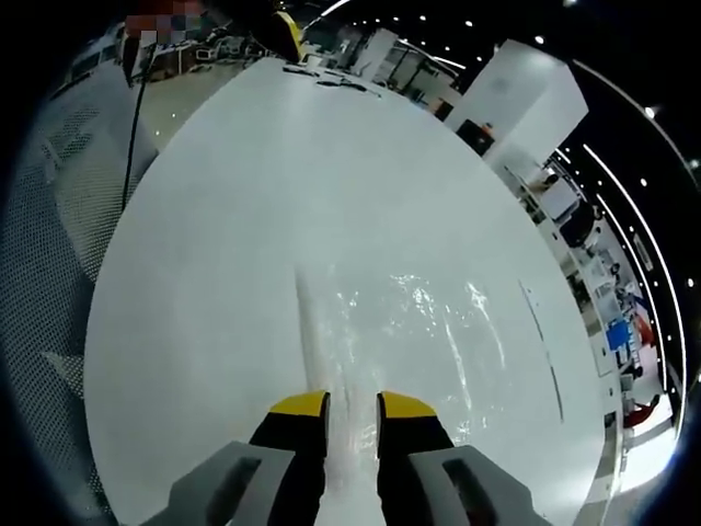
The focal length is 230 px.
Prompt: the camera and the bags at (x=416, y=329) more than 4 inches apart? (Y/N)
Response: Y

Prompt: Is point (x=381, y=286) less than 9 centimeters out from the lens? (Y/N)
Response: N

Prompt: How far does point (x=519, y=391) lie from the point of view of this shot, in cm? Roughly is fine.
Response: 21

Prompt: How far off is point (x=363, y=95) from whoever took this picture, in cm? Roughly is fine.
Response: 69

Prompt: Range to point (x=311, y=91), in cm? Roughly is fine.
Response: 49

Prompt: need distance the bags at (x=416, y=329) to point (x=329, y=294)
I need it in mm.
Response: 84

